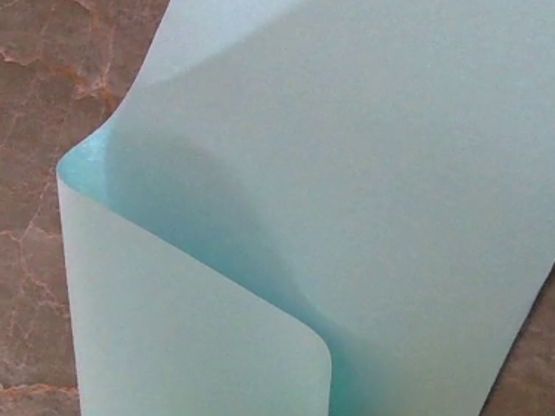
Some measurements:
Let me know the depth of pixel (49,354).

Pixel (49,354) sits about 13.5cm away.

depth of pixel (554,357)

Roughly 7.9cm.

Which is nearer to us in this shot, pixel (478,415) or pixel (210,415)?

Pixel (478,415), it seems.

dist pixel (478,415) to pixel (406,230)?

roughly 3.1cm

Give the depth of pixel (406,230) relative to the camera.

Depth: 9.4cm.

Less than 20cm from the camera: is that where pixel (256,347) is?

yep

